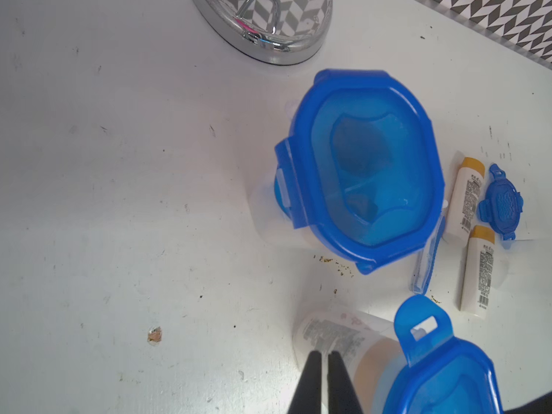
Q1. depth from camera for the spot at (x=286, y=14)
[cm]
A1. Around 25.7 centimeters.

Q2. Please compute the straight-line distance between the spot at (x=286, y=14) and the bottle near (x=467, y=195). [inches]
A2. It's about 11.8 inches.

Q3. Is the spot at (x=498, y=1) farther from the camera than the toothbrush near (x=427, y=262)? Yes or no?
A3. yes

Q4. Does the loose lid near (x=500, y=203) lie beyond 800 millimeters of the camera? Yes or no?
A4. no

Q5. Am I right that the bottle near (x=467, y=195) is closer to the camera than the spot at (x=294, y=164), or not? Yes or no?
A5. no

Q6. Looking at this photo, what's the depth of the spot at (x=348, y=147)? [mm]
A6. About 110 millimeters from the camera.

